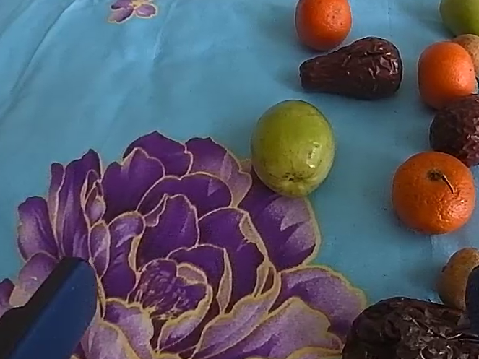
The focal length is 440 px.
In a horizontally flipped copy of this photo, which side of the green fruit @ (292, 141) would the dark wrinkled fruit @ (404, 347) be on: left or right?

left

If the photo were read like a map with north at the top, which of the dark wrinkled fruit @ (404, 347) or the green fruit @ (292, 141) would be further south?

the dark wrinkled fruit

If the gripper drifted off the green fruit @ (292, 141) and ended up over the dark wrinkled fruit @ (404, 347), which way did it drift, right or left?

right

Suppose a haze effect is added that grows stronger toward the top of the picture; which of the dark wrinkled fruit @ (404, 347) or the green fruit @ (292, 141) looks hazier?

the green fruit

